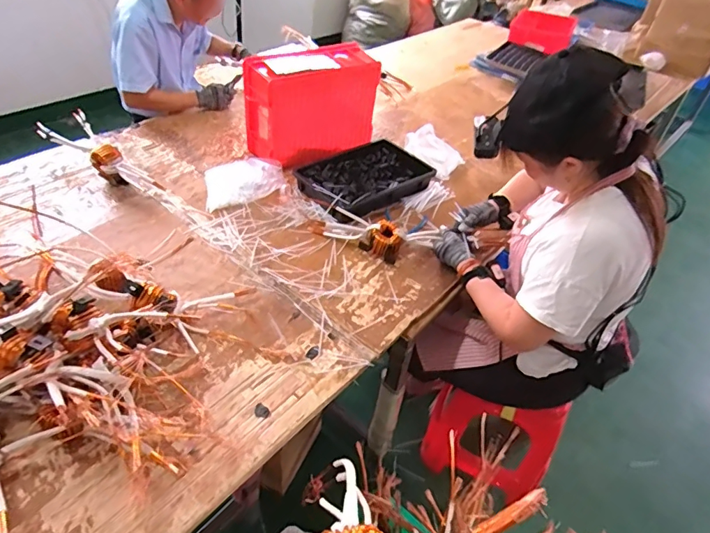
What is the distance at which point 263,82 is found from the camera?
4.301 feet

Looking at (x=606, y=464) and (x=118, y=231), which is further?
(x=606, y=464)

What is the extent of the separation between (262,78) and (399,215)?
541 millimetres

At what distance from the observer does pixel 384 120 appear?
1.75 meters

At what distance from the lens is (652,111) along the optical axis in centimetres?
200.1

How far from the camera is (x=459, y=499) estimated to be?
1.01m

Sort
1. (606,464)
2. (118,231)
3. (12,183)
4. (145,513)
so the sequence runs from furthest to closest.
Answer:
(606,464)
(12,183)
(118,231)
(145,513)

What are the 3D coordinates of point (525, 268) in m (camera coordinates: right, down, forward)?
(0.365, 0.005, 0.997)

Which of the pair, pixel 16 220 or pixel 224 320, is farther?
pixel 16 220

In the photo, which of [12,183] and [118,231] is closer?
[118,231]

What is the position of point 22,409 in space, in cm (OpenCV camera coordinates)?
(-57.0, 24.5, 80.0)

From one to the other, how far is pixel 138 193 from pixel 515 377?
1.09m

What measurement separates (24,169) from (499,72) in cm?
203.4

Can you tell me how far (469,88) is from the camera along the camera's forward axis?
2025mm

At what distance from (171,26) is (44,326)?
1.21 metres

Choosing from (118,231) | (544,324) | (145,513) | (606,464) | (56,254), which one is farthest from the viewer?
(606,464)

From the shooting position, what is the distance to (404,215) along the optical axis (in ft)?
4.34

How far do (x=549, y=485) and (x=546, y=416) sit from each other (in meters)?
0.33

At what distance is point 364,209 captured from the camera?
1.28 m

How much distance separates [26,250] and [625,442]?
1.92m

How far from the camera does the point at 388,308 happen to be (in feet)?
3.47

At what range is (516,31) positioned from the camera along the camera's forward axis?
2.28 m

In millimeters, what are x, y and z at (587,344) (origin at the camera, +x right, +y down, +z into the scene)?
(516, 174, 1035)
